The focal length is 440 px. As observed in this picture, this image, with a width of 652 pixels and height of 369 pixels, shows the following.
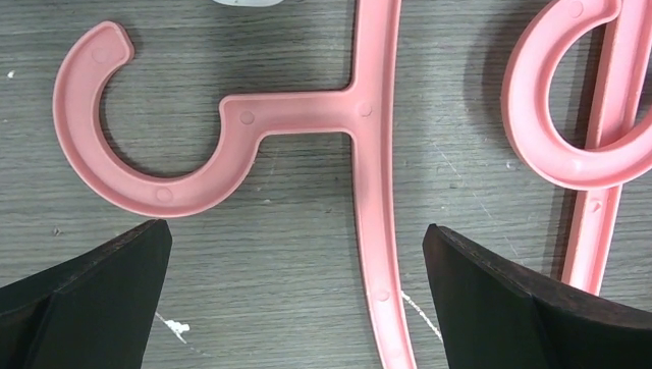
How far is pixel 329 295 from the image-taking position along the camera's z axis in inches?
8.11

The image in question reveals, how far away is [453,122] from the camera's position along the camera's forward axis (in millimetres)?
186

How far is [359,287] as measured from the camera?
0.678ft

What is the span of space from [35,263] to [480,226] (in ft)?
0.652

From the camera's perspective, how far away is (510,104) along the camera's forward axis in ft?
0.549

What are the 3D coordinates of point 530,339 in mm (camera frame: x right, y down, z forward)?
(37, 28, 82)

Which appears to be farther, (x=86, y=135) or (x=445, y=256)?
(x=86, y=135)

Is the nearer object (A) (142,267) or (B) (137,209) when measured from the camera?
(A) (142,267)

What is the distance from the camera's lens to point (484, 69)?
0.180 meters

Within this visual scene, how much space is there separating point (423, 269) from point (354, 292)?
0.034 metres

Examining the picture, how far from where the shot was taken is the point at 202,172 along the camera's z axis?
0.176 m

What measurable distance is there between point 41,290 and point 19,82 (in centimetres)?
11.5

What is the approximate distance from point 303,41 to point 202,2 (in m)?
0.040

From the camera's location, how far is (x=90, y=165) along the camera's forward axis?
0.566 ft

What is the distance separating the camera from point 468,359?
0.113m

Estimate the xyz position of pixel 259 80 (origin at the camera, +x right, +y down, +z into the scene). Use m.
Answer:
(-0.026, -0.041, 0.171)

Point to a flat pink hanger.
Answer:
(376, 87)

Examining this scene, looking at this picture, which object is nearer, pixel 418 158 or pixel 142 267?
pixel 142 267
